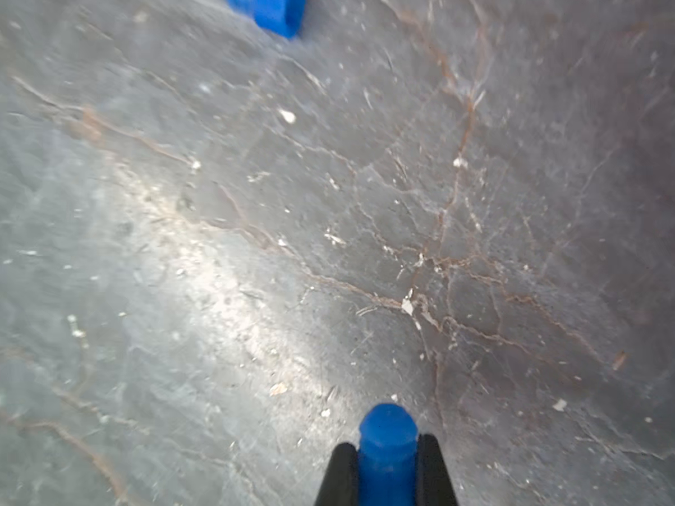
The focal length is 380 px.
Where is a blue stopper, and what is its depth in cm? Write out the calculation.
Pixel: (389, 429)
Opposite edges: (358, 463), (415, 466)
Apparent span = sqrt((415 - 358)^2 + (466 - 463)^2) = 57 px
Real span: about 1.3 cm
Distance from the camera = focal length * real span / apparent span = 380 * 1.3 / 57 = 8.7 cm
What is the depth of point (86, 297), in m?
0.133
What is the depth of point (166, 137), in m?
0.126
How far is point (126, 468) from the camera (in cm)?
14.2
